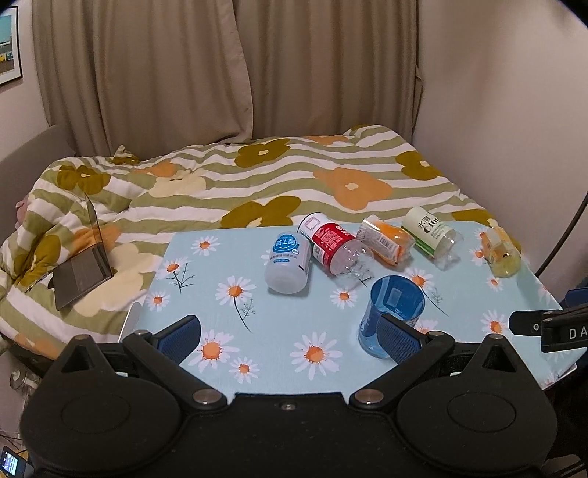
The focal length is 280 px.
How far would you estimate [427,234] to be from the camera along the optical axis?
41.5 cm

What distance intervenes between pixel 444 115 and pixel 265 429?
146.0cm

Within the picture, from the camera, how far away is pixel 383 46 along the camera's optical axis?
3.665 ft

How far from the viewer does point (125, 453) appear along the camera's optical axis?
36 millimetres

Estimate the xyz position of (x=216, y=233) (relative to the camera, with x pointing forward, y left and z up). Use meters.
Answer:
(0.506, 0.136, 0.042)

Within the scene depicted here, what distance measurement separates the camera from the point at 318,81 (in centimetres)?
126.2

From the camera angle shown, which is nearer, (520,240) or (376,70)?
(520,240)

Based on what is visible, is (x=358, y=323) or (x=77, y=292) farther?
(x=77, y=292)

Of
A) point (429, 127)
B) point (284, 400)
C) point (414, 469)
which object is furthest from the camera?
point (429, 127)

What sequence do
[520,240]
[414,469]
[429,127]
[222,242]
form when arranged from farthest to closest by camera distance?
[429,127] → [520,240] → [222,242] → [414,469]

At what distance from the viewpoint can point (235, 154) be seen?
4.024 feet

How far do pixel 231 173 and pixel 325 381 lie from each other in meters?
0.984

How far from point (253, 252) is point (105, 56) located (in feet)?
5.004

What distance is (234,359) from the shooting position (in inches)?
12.54

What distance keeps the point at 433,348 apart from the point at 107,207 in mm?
1152

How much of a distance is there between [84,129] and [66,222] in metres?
0.824

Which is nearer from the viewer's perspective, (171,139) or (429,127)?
(429,127)

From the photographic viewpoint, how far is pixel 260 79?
1.200m

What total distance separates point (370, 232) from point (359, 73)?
1318mm

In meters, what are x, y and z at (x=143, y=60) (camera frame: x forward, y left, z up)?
(1.022, 0.765, 1.025)

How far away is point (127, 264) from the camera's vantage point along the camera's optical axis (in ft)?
2.317

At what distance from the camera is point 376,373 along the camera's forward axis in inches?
11.66

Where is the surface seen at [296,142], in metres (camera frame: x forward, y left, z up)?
(1.192, -0.036, 0.518)
